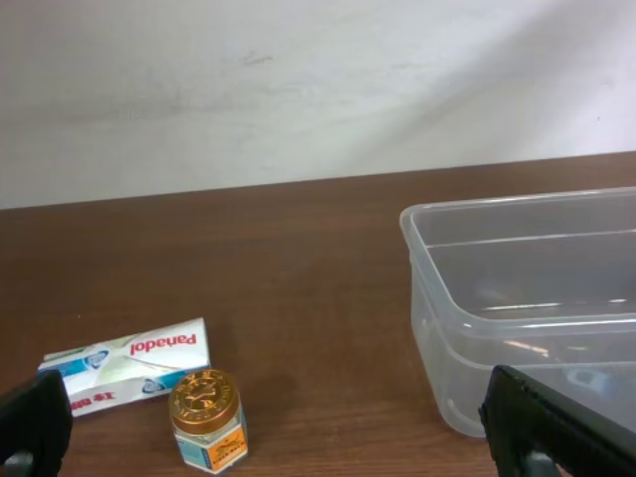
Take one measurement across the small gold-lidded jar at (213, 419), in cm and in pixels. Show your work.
Real size: about 4.0 cm
Opposite edges: (173, 429), (243, 413)
Size in the image = sqrt((243 - 173)^2 + (429 - 413)^2) = 72 px
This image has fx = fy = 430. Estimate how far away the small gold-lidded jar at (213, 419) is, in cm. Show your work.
Depth = focal length * real size / size in the image = 430 * 4.0 / 72 = 23.9 cm
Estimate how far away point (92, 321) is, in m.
0.396
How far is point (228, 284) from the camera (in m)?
0.424
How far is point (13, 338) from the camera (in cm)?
38.6
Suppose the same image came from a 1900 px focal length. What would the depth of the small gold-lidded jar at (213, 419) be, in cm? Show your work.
Depth = focal length * real size / size in the image = 1900 * 4.0 / 72 = 105.6 cm
